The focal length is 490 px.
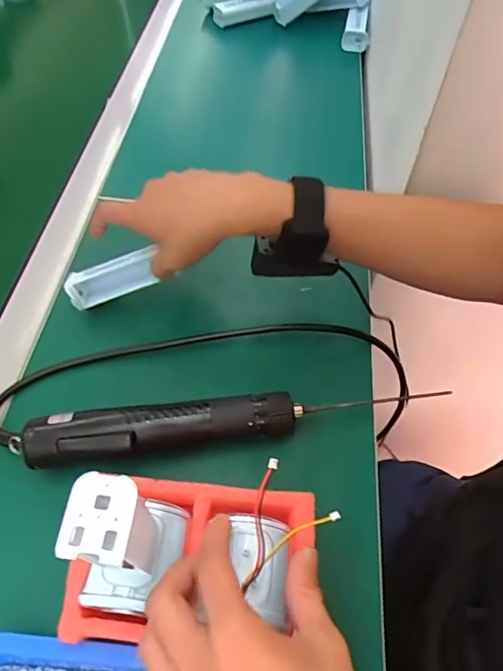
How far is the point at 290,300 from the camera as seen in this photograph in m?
0.488

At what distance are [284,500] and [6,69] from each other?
6.723 feet

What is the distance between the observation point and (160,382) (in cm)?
42.1

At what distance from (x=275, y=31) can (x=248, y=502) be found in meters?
0.804

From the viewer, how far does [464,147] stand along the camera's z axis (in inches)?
16.01

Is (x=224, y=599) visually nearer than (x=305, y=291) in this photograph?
Yes

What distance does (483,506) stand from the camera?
0.400m

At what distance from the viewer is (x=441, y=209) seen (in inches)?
13.64

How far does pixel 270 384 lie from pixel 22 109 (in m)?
1.950

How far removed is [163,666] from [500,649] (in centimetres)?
21.4

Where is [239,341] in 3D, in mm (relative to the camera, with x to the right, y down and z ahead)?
(-10, 5, 424)

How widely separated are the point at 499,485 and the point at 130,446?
0.983ft

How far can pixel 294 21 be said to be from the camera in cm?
83.4

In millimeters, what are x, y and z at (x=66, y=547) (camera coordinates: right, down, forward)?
(-70, 81, 185)

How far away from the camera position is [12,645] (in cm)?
28.1

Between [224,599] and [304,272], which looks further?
[304,272]

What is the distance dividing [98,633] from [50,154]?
2097 mm

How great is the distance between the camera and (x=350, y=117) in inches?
35.90

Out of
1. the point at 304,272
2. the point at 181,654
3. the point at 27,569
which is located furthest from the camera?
the point at 304,272

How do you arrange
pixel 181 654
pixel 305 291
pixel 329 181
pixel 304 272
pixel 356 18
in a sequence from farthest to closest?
pixel 329 181
pixel 356 18
pixel 305 291
pixel 304 272
pixel 181 654

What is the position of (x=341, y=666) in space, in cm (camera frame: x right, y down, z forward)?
(3.9, 14.2, 20.9)

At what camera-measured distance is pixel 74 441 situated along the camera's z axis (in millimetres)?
341

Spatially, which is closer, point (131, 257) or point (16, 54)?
point (131, 257)
